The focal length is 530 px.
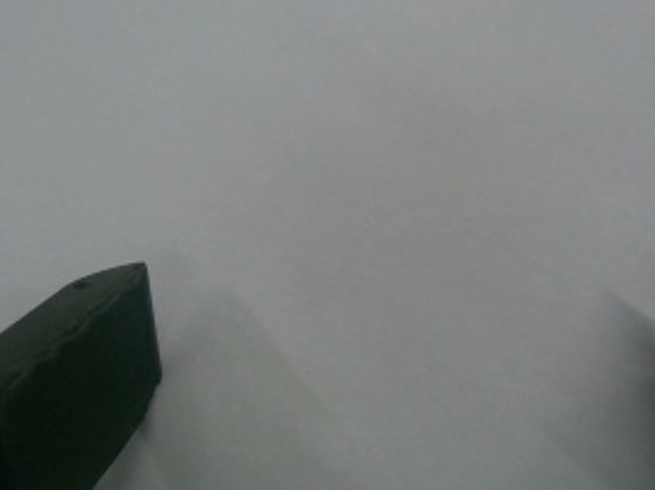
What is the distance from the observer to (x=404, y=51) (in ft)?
0.434

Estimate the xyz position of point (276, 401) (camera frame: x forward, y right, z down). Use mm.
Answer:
(95, -9, 28)

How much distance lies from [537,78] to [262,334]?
0.090m

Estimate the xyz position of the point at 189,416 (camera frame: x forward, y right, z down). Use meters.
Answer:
(0.093, -0.024, 0.030)

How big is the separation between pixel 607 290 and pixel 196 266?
0.081 m

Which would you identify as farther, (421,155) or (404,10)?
(404,10)

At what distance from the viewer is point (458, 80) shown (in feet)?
0.415

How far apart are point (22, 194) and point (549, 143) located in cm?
11.7

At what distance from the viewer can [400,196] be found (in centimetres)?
11.2

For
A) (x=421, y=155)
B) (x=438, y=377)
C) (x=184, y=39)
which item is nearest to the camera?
(x=438, y=377)

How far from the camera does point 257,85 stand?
0.424 ft

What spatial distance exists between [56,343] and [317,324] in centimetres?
4.7

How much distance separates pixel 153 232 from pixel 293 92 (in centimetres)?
4.7

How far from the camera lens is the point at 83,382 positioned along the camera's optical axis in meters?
0.067

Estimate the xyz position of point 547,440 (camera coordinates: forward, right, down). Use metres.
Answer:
(0.087, 0.038, 0.034)

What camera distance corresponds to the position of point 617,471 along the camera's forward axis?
84mm

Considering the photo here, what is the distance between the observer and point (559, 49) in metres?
0.130

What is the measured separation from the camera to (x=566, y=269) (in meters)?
0.101

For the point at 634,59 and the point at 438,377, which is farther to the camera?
the point at 634,59

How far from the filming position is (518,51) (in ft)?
0.427

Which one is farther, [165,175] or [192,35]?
[192,35]

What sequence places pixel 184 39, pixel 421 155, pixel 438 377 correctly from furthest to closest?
pixel 184 39
pixel 421 155
pixel 438 377

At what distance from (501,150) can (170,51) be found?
86 millimetres
